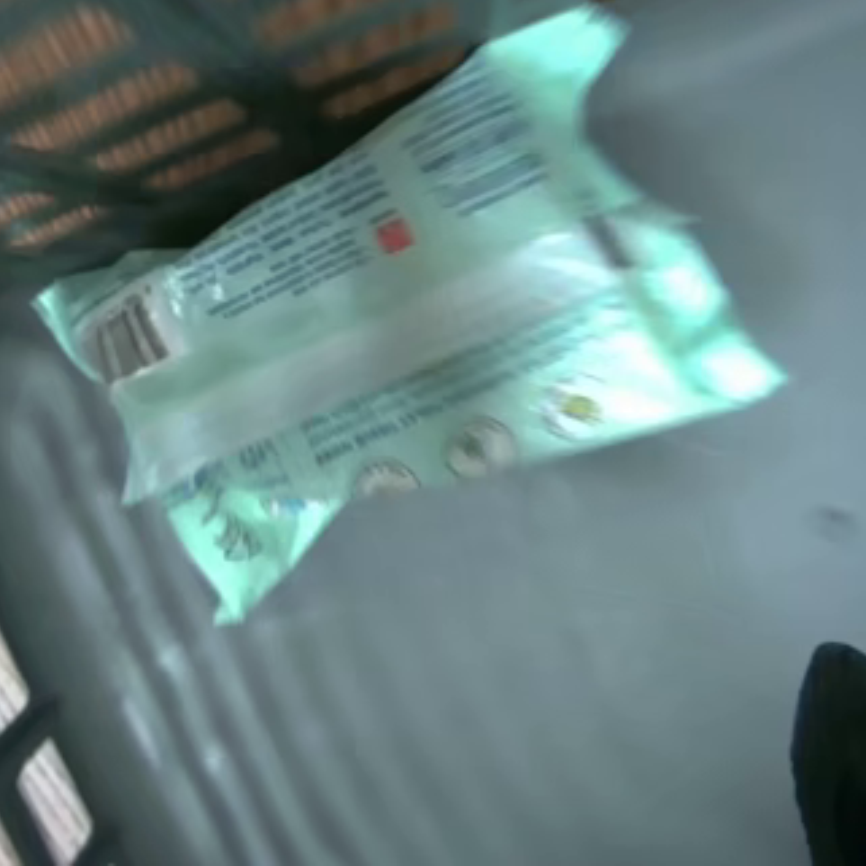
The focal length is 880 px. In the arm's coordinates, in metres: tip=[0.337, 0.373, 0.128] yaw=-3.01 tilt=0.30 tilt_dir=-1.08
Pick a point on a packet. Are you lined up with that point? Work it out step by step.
Packet: pixel (443, 322)
Going straight down, the gripper lands at: (393, 503)
Error right in the picture: about 0.007 m
Error up in the picture: about 0.033 m
Picture right, in the arm's axes = (cos(yaw), sin(yaw)) = (cos(-3.01), sin(-3.01)) = (-0.991, -0.131)
Picture up, in the arm's axes = (-sin(yaw), cos(yaw)) = (0.131, -0.991)
Move = error right * picture right + error up * picture up = 0.007 * (-0.991, -0.131) + 0.033 * (0.131, -0.991) = (-0.003, -0.034) m
New position = tip + move = (0.337, 0.373) + (-0.003, -0.034) = (0.334, 0.339) m
Distance to move = sqrt((-0.003)^2 + (-0.034)^2) = 0.034 m
Lined up (within 0.02 m)? 0.034 >= 0.02, so no
